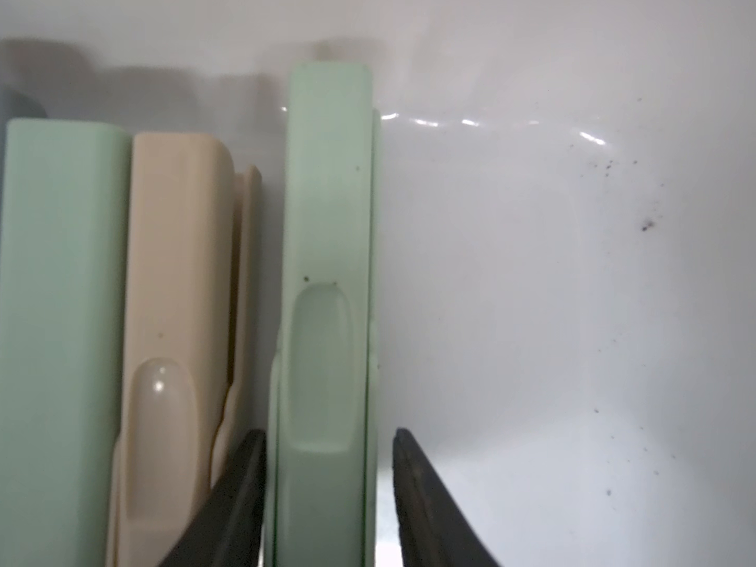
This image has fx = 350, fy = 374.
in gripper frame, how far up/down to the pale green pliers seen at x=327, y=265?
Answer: up: 5.0cm
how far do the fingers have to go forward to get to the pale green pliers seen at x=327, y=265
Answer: 0.6cm
